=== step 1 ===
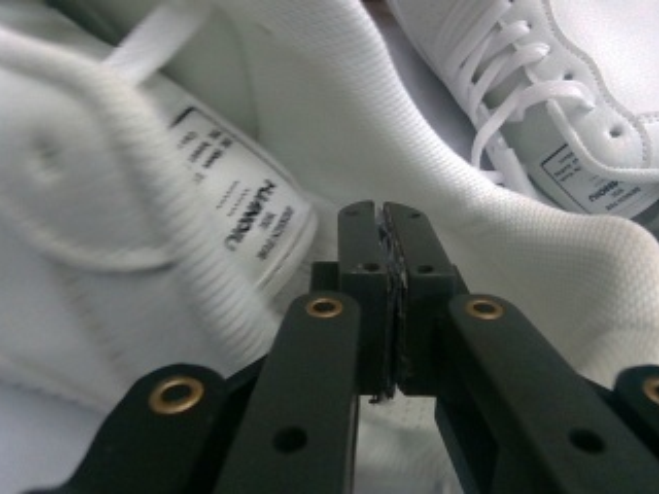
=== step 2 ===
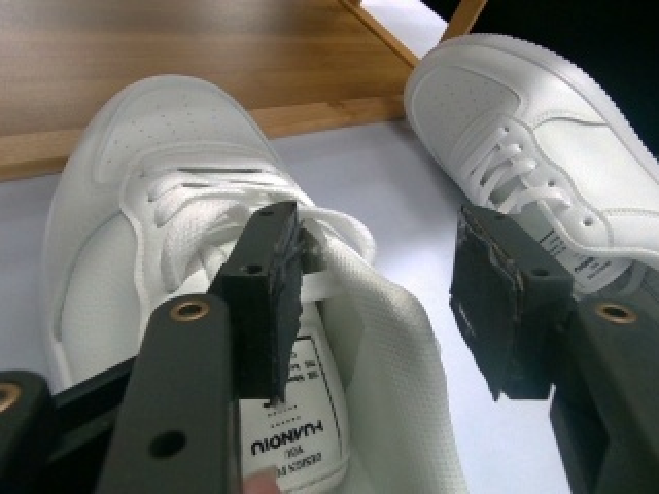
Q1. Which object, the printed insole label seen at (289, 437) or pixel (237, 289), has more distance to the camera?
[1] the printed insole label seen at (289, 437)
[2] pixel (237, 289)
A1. 1

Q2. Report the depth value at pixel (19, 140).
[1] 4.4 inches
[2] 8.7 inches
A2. 2

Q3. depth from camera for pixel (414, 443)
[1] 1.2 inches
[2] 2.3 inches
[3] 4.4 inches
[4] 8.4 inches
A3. 3

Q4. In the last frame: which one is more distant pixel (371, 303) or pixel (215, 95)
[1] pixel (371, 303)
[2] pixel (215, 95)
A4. 2

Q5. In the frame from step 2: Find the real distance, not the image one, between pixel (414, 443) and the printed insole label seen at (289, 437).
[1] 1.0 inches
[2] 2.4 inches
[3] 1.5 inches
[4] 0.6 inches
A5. 3

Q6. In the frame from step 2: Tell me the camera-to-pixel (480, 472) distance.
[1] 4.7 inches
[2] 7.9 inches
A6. 2

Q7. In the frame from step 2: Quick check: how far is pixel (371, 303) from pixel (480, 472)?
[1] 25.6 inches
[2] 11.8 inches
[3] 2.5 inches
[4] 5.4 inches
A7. 4

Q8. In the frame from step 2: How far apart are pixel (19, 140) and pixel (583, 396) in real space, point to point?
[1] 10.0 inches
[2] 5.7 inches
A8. 1

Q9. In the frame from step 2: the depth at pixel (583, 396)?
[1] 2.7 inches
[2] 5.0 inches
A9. 1

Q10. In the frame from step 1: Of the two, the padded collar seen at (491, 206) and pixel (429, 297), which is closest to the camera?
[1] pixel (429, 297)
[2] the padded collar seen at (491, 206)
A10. 1

